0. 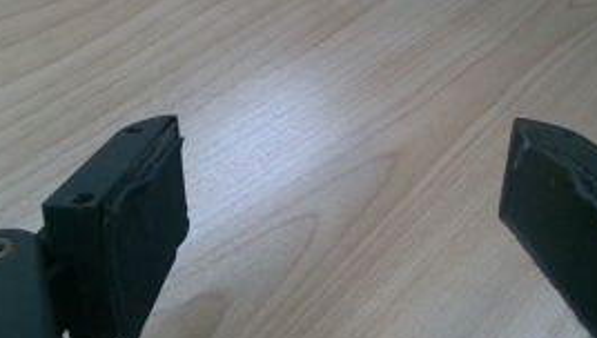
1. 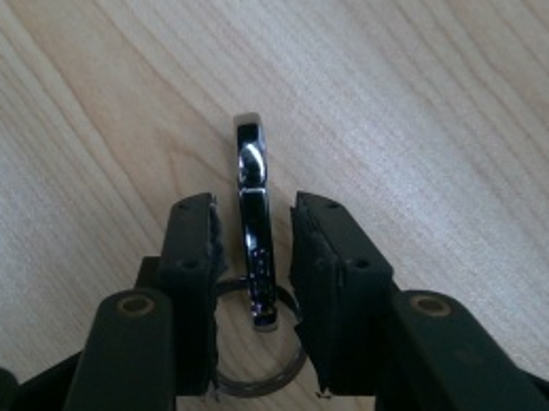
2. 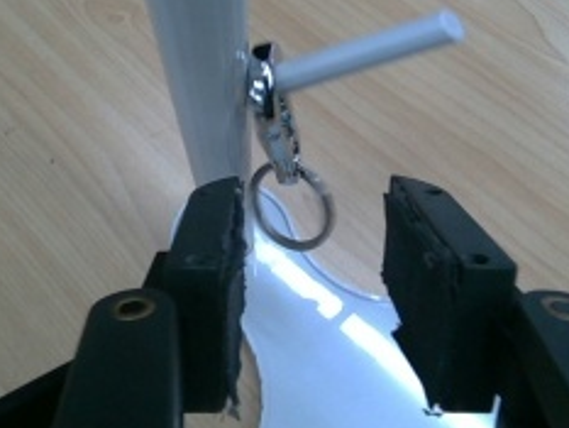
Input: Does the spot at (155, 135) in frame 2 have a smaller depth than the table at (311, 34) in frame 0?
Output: no
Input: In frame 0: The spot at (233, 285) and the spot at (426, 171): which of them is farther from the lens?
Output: the spot at (426, 171)
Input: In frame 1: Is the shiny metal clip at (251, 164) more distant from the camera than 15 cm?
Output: no
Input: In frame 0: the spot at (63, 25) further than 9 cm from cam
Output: yes
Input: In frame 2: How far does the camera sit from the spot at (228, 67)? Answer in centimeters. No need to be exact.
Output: ~11 cm
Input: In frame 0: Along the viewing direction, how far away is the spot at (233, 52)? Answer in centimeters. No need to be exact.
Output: ~18 cm
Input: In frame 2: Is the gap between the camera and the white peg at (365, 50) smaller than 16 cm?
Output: yes
